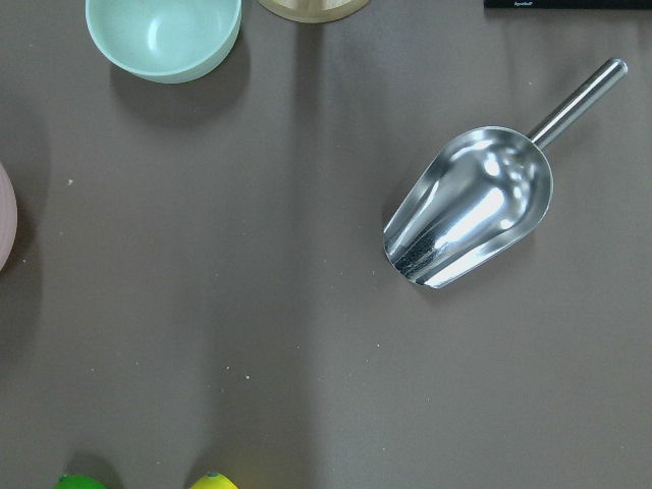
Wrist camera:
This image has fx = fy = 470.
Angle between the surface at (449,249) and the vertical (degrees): 81
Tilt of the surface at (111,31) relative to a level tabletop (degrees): 63
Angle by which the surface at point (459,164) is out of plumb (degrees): 63
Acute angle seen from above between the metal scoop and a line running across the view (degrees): 49
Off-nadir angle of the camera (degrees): 7
